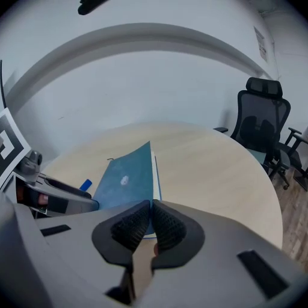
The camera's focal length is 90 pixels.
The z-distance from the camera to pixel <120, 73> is 0.541 m.
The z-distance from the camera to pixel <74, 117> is 0.601 m.
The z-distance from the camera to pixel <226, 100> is 0.836 m.
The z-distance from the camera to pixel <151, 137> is 0.426 m.
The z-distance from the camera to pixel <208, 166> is 0.220 m.
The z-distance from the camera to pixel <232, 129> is 1.064 m.
